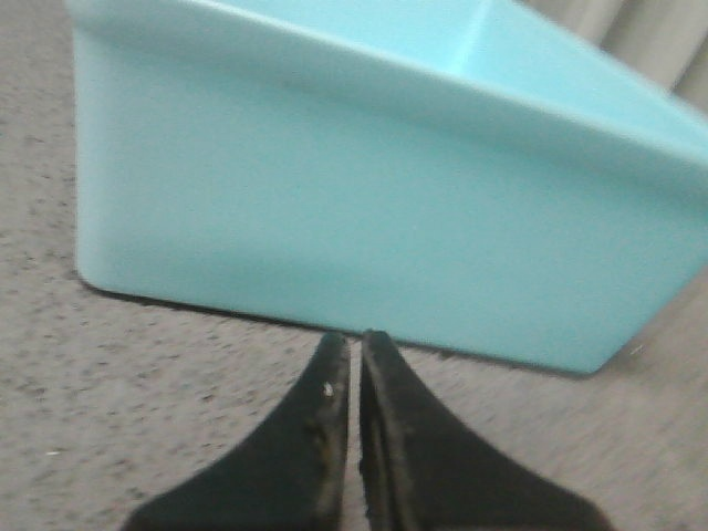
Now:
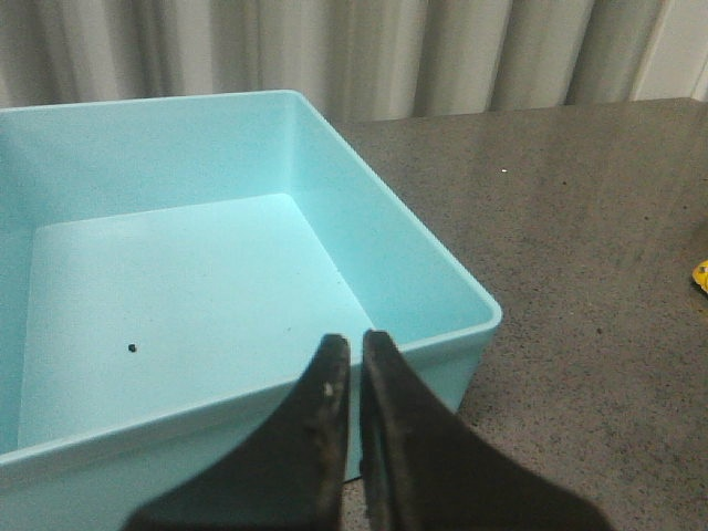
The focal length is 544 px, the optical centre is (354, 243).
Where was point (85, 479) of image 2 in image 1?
[273, 117]
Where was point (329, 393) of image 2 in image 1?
on the gripper
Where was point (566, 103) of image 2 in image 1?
out of view
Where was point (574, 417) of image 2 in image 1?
out of view
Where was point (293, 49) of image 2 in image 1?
out of view
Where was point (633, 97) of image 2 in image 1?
out of view
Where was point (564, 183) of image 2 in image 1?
out of view
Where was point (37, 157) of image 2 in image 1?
out of view
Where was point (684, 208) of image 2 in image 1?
out of view
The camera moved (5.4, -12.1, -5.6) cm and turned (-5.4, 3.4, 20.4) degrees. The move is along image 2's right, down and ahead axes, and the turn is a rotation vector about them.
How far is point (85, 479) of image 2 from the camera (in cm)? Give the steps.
Same point in image 1: (273, 117)
Lens distortion: small
Corrected for the turn = (273, 117) rotated by (5.4, -3.4, -20.4) degrees = (188, 104)
Disparity in y = 104 - 479 = -375 px
Pixels from centre = 104 - 243 = -139 px
Depth = (focal length × move down - pixels from centre × move ahead) / disparity = (544 × (-12.1) - (-139) × (-5.6)) / (-375) = (-6582.4 - 778.4) / (-375) = -7360.8 / (-375) = 19.6 cm
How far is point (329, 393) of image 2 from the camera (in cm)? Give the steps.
Same point in image 1: it moves with the camera, so can't triangulate
Depth by eye ≈ 8.4 cm
